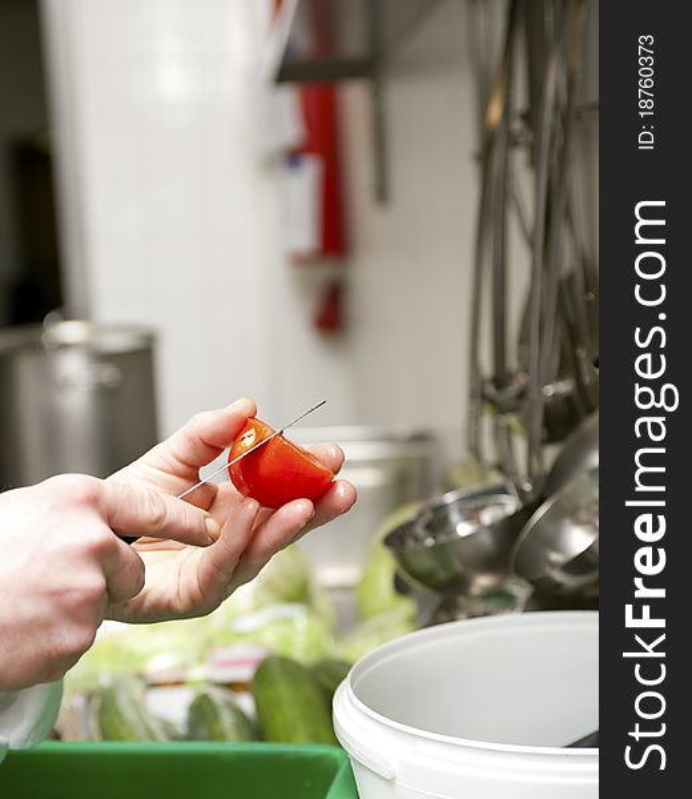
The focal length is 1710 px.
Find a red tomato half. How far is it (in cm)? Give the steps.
Location: (276, 469)
Endpoints: (232, 448), (325, 492)
Apparent size = sqrt((325 - 232)^2 + (492 - 448)^2) = 103 px
True size: about 7.4 cm
Distance from the camera = focal length * true size / apparent size = 1710 * 7.4 / 103 = 122.9 cm
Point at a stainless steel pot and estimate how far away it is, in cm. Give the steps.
Location: (377, 486)
Endpoints: (322, 583), (402, 425)
Apparent size = sqrt((402 - 322)^2 + (583 - 425)^2) = 177 px
True size: about 27.0 cm
Distance from the camera = focal length * true size / apparent size = 1710 * 27.0 / 177 = 260.8 cm
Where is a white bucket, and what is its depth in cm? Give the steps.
Location: (475, 710)
Endpoints: (337, 734), (598, 689)
Apparent size = sqrt((598 - 337)^2 + (734 - 689)^2) = 265 px
True size: about 20.6 cm
Distance from the camera = focal length * true size / apparent size = 1710 * 20.6 / 265 = 132.9 cm
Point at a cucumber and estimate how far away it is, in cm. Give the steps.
Location: (290, 703)
Endpoints: (262, 661), (317, 742)
Apparent size = sqrt((317 - 262)^2 + (742 - 661)^2) = 98 px
True size: about 8.8 cm
Distance from the camera = focal length * true size / apparent size = 1710 * 8.8 / 98 = 153.6 cm
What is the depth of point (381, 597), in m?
2.099
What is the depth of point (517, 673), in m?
1.352
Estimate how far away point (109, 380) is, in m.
3.425
